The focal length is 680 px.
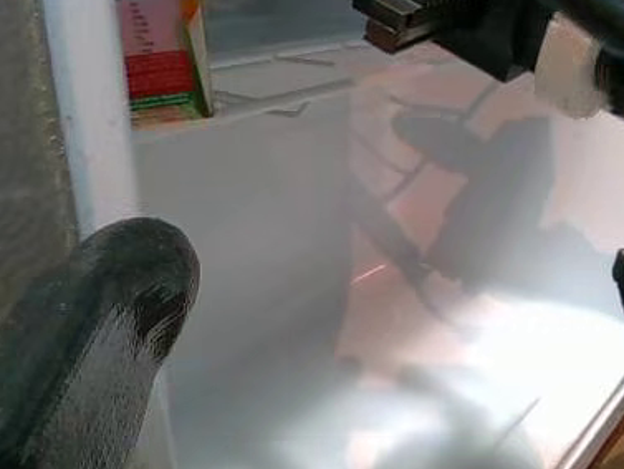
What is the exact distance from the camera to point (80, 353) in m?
0.07

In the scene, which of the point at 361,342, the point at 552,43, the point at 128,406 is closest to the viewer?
the point at 128,406

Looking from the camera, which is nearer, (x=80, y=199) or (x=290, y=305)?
(x=80, y=199)

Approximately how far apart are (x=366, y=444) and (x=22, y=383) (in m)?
0.30

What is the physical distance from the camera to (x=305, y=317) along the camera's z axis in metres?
0.44

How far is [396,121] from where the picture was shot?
0.48 metres

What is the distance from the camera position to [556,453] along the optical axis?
34.0cm

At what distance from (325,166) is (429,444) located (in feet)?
0.60

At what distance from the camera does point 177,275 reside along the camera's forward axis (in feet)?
0.32

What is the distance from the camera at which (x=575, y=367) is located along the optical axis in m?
0.40

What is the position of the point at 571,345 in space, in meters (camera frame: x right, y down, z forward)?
(0.162, 0.069, 0.416)

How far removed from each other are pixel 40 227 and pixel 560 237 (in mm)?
394

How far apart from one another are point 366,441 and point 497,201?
194 mm

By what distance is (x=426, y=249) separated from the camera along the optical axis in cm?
50.1

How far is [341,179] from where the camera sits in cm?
45.4

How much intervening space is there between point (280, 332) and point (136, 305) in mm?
350

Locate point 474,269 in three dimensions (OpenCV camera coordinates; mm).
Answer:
(116, 25, 481)

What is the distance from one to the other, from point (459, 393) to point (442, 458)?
5.2 centimetres

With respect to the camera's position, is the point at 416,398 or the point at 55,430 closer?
the point at 55,430

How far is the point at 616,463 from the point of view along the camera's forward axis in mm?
378

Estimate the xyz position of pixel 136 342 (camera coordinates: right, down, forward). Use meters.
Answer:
(-0.022, 0.013, 0.085)

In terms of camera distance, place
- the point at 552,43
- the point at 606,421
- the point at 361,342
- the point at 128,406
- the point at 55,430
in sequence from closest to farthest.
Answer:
the point at 55,430, the point at 128,406, the point at 552,43, the point at 606,421, the point at 361,342
